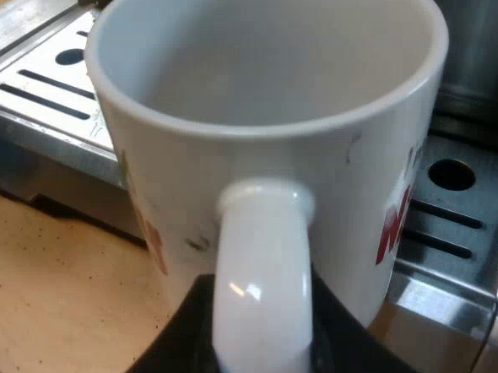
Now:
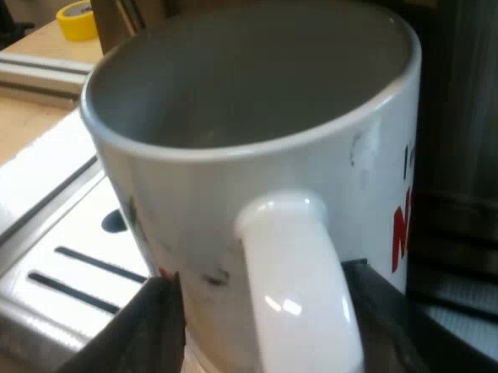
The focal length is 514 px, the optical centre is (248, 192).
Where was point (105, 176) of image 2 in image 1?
[62, 28]
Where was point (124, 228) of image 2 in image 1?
[75, 62]
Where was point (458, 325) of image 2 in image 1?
hidden
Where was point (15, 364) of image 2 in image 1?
out of view
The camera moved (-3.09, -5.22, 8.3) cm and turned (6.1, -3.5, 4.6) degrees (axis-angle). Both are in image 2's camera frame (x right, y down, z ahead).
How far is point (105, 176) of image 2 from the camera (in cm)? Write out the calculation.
Match in image 1: (62, 28)
Lens distortion: small
Without the rotation = (62, 28) rotated by (-6.1, 3.5, -4.6) degrees = (91, 102)
Parallax in y = 102 − 176 = -74 px
Pixels from centre = 102 − 192 = -90 px
Depth = (focal length × move down − pixels from centre × move ahead) / parallax = (514 × (-5.22) − (-90) × 8.3) / (-74) = (-2683.08 − (-747)) / (-74) = -1936.08 / (-74) = 26.2 cm
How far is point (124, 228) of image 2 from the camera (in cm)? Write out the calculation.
Match in image 1: (75, 62)
Lens distortion: small
Without the rotation = (75, 62) rotated by (-6.1, 3.5, -4.6) degrees = (105, 133)
Parallax in y = 133 − 228 = -95 px
Pixels from centre = 133 − 192 = -59 px
Depth = (focal length × move down − pixels from centre × move ahead) / parallax = (514 × (-5.22) − (-59) × 8.3) / (-95) = (-2683.08 − (-489.7)) / (-95) = -2193.38 / (-95) = 23.1 cm
